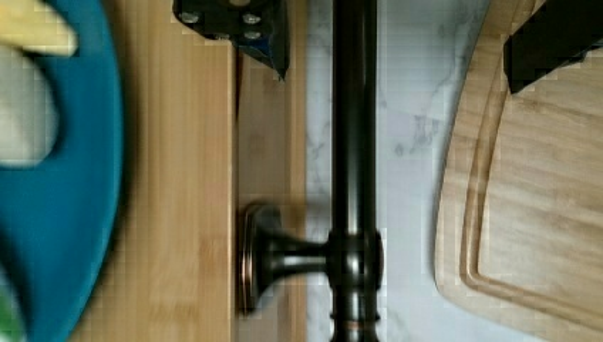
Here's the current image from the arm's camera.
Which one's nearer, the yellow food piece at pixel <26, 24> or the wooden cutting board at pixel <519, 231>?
the yellow food piece
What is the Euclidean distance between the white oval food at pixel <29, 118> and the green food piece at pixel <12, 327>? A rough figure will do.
about 0.08 m
